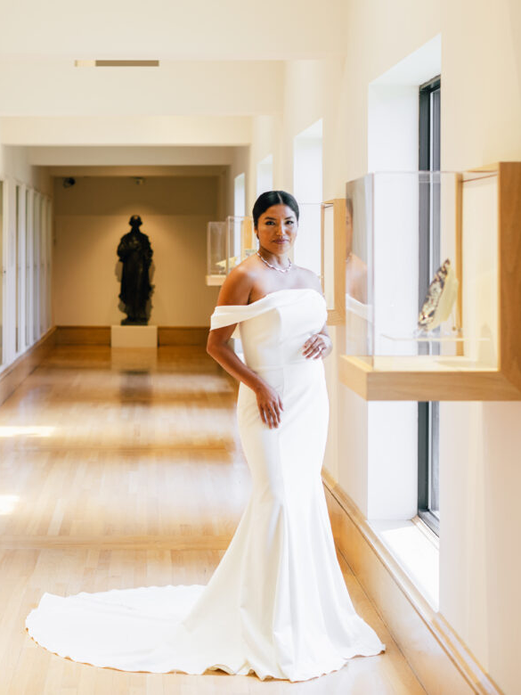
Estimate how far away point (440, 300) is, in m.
3.10
